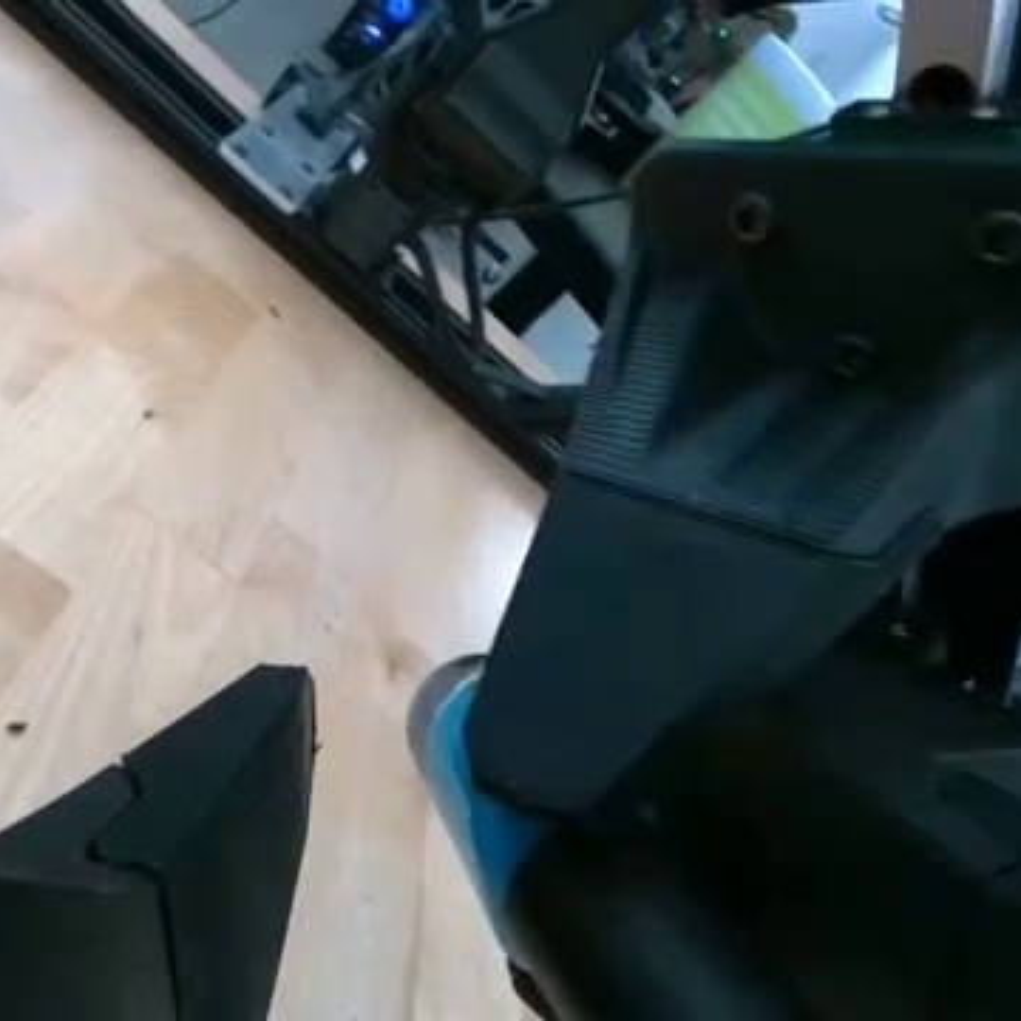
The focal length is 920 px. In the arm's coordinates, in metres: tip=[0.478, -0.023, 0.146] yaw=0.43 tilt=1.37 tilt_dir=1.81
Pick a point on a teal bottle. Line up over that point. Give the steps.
Teal bottle: pixel (449, 744)
Spot straight below the gripper: (495, 680)
Error right in the picture ≈ -0.015 m
Error up in the picture ≈ -0.023 m
Picture right, in the arm's axes = (cos(yaw), sin(yaw)) = (cos(0.43), sin(0.43)) = (0.909, 0.417)
Picture up, in the arm's axes = (-sin(yaw), cos(yaw)) = (-0.417, 0.909)
Move = error right * picture right + error up * picture up = -0.015 * (0.909, 0.417) + (-0.023) * (-0.417, 0.909) = (-0.004, -0.027) m
New position = tip + move = (0.478, -0.023) + (-0.004, -0.027) = (0.474, -0.050) m
Length of the move = sqrt((-0.004)^2 + (-0.027)^2) = 0.027 m
Lined up already (within 0.02 m)? 0.027 >= 0.02, so no
